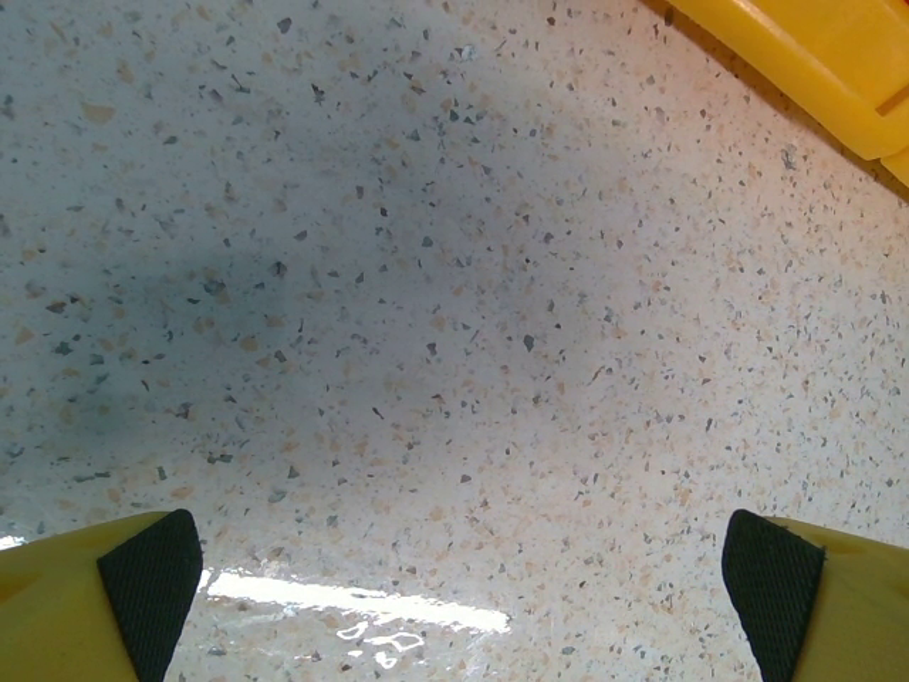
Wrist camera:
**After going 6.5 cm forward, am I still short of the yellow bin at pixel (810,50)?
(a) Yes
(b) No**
(a)

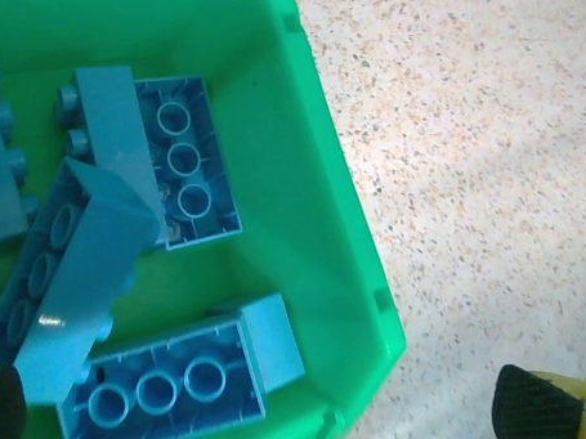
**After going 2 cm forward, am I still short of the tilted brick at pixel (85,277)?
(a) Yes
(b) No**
(a)

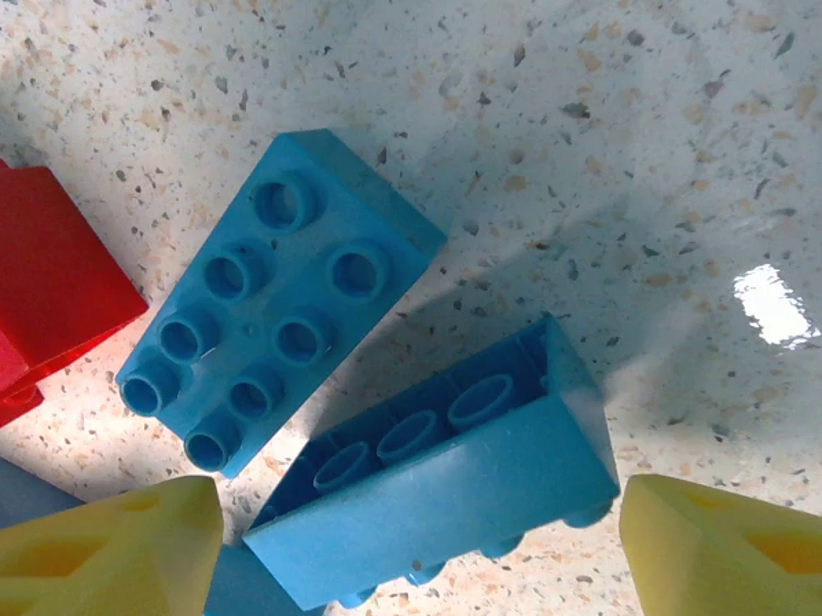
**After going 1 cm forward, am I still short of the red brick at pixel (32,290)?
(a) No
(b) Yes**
(b)

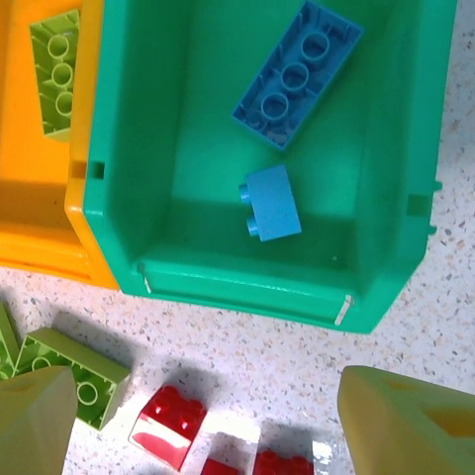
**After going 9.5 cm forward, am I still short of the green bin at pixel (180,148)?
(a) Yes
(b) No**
(a)

